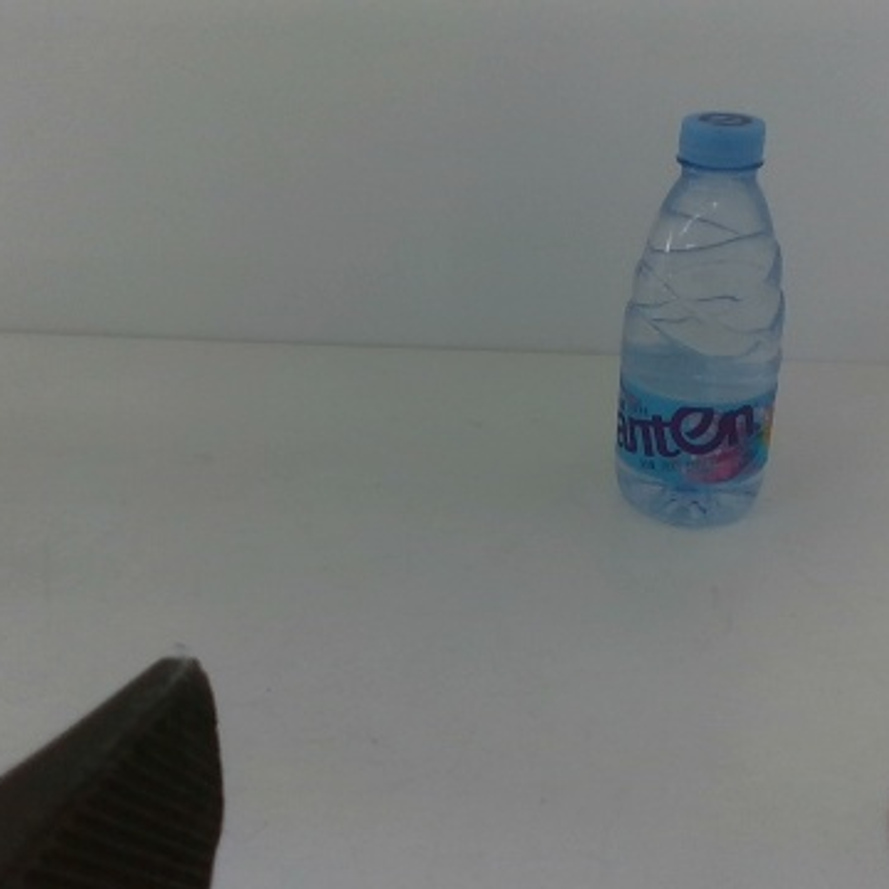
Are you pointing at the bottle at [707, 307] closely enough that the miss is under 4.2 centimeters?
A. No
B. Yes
A
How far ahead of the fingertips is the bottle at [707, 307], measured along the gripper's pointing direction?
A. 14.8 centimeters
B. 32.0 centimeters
B
